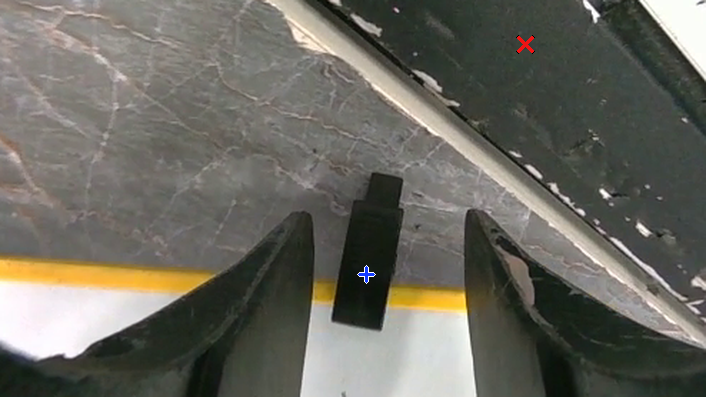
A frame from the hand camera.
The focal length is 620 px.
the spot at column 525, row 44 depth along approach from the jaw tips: 1 inch
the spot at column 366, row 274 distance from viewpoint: 6 inches
